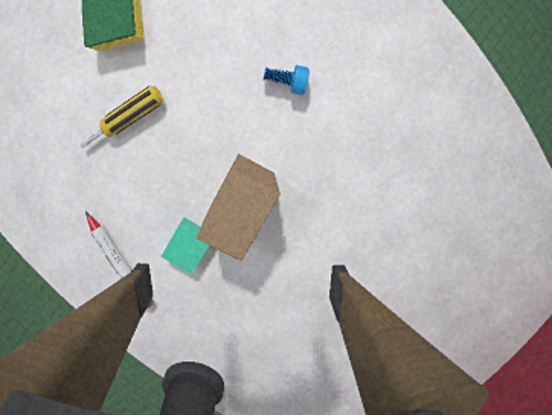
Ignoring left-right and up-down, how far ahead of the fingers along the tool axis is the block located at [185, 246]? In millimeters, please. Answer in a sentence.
Counting only the direction the gripper points, the block located at [185, 246] is ahead of the jaw tips by 181 mm.
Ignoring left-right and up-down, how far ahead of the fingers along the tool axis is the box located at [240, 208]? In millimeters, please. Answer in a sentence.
Counting only the direction the gripper points, the box located at [240, 208] is ahead of the jaw tips by 110 mm.
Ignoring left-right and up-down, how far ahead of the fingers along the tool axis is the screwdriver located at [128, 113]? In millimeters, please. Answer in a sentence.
Counting only the direction the gripper points, the screwdriver located at [128, 113] is ahead of the jaw tips by 184 mm.
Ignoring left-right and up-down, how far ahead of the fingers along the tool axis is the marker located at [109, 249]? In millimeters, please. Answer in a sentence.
Counting only the direction the gripper points, the marker located at [109, 249] is ahead of the jaw tips by 187 mm.
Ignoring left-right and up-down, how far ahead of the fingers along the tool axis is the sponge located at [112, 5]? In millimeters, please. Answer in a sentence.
Counting only the direction the gripper points, the sponge located at [112, 5] is ahead of the jaw tips by 173 mm.
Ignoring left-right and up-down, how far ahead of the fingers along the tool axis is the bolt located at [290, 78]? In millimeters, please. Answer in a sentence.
Counting only the direction the gripper points, the bolt located at [290, 78] is ahead of the jaw tips by 187 mm.
